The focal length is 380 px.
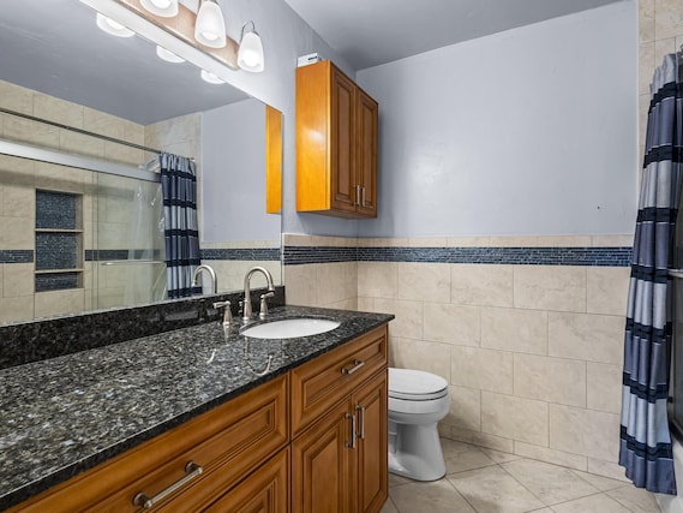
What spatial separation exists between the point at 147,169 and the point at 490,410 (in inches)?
88.4

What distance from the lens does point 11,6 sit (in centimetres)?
107

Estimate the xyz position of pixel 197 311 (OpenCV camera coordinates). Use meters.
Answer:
(-0.58, 0.22, 1.55)

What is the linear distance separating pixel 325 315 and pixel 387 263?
41.0 inches

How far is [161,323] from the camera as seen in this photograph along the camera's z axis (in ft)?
4.61

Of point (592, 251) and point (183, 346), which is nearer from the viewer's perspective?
point (183, 346)

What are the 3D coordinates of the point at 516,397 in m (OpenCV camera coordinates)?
(1.04, 0.83, 2.26)

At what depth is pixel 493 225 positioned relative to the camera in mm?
2329

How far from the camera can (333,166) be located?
2085mm

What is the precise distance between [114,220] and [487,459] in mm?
2250

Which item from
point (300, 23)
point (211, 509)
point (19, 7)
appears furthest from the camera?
point (300, 23)

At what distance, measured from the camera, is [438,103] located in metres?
2.50

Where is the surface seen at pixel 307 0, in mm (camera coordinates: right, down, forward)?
(-176, -1353, 2035)

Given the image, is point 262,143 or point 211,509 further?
point 262,143

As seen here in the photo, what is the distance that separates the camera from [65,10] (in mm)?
1192

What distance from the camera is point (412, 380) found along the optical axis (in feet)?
7.06

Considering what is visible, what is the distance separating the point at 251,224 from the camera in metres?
1.89

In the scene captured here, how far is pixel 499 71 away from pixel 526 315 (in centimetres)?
148

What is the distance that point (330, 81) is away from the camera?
206cm

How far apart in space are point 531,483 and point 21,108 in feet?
8.52

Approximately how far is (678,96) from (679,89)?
3cm

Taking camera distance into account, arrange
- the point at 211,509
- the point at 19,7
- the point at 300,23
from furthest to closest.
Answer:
the point at 300,23 > the point at 19,7 > the point at 211,509

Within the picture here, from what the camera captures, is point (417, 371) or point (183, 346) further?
point (417, 371)
